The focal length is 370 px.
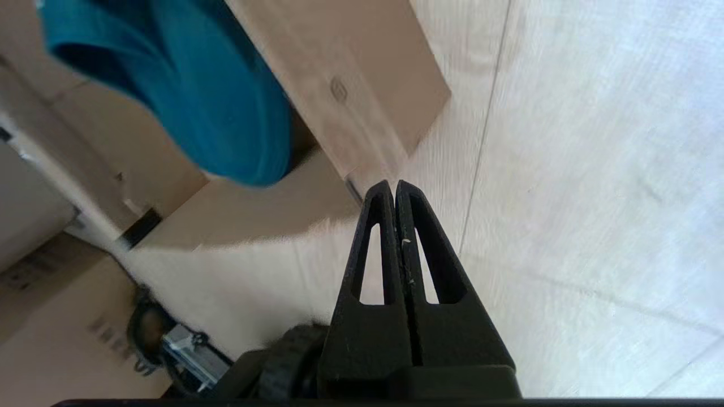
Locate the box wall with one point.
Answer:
(351,73)

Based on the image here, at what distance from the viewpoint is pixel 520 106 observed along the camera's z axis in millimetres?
228

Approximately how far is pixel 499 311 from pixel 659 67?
255 millimetres

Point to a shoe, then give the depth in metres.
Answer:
[227,113], 0.258 metres

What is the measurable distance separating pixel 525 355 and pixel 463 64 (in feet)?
1.06

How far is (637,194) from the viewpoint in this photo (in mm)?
230

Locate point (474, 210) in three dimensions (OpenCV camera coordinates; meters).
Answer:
(0.090, 0.004, 0.298)

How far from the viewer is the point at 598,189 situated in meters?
0.24

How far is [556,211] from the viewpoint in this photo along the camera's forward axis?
265mm

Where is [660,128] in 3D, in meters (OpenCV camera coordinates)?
(0.165, -0.043, 0.201)

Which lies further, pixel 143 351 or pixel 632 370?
pixel 143 351

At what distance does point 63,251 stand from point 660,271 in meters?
1.07

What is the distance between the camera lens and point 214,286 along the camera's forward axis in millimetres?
672

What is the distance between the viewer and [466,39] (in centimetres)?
21.7

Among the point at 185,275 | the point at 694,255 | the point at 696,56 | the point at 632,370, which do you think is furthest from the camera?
the point at 185,275

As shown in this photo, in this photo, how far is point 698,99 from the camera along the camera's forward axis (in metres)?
0.18

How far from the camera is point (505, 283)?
0.34 meters

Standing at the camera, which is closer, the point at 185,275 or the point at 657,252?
the point at 657,252

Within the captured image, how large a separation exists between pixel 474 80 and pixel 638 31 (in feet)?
0.28
